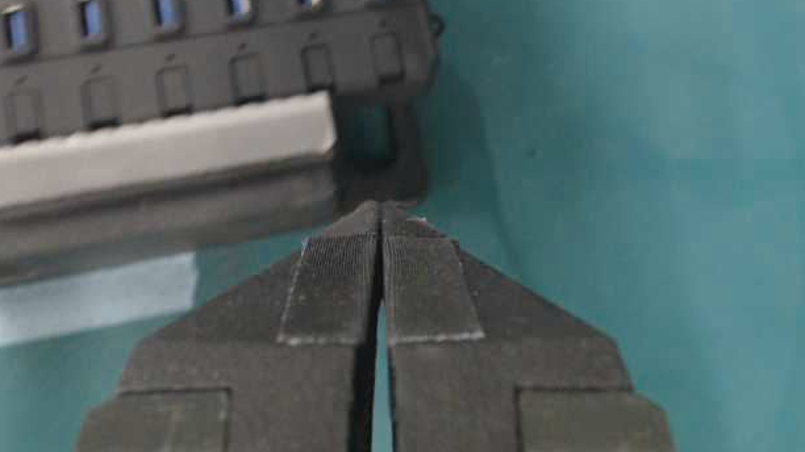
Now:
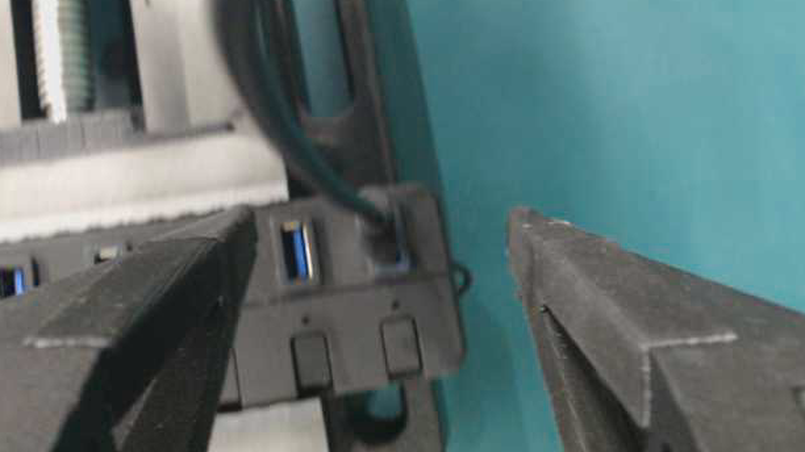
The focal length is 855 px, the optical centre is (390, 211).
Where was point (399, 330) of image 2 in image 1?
[385, 43]
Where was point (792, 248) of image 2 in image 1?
[710, 26]
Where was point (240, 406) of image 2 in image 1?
[263, 98]
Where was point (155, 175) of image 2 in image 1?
out of view
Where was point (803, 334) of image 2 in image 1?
on the gripper
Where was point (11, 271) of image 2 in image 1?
[86, 2]
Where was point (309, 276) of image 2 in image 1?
[314, 4]
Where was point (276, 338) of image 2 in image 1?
[290, 49]
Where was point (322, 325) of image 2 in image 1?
[326, 39]
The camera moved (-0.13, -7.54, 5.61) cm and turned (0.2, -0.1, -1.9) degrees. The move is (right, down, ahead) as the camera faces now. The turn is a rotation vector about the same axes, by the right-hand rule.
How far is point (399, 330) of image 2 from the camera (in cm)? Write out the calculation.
Match in image 1: (385, 43)
Lens distortion: small
Corrected for the turn = (385, 43) rotated by (-0.2, 0.1, 1.9) degrees = (392, 46)
Shift in y = 46 − 330 = -284 px
Pixels from centre = 46 − 211 = -165 px
Depth = (focal length × move down − pixels from centre × move ahead) / shift = (855 × (-7.54) − (-165) × 5.61) / (-284) = (-6446.7 − (-925.65)) / (-284) = -5521.05 / (-284) = 19.4 cm
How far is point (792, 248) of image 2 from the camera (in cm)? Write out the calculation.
Match in image 1: (710, 26)
Lens distortion: small
Corrected for the turn = (710, 26) rotated by (-0.2, 0.1, 1.9) degrees = (717, 40)
Shift in y = 40 − 248 = -208 px
Pixels from centre = 40 − 211 = -171 px
Depth = (focal length × move down − pixels from centre × move ahead) / shift = (855 × (-7.54) − (-171) × 5.61) / (-208) = (-6446.7 − (-959.31)) / (-208) = -5487.39 / (-208) = 26.4 cm
